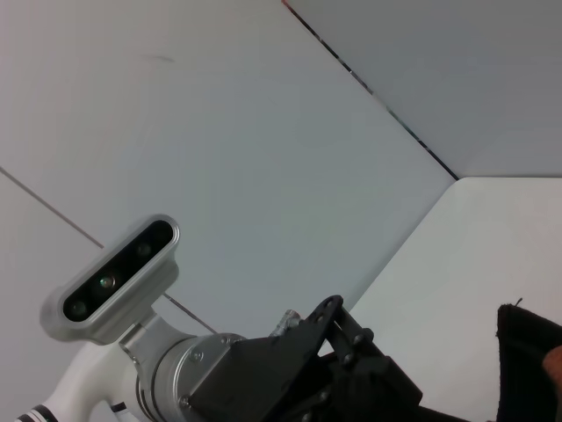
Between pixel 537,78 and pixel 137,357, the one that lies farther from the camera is pixel 537,78.
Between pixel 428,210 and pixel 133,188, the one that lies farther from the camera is pixel 428,210.
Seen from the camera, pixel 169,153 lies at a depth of 27.7 inches.
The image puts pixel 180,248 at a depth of 28.4 inches.
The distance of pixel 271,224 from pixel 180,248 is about 5.1 inches.
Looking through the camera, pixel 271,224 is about 29.6 inches away.
